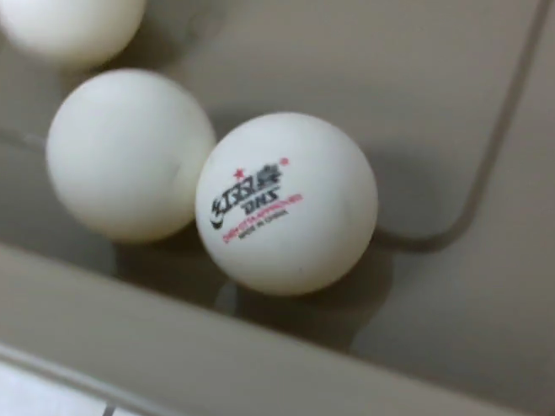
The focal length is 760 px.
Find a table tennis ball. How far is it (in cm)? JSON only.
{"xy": [131, 136], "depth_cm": 16.1}
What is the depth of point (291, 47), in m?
0.216
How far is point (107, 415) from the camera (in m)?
0.203
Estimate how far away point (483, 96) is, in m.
0.202
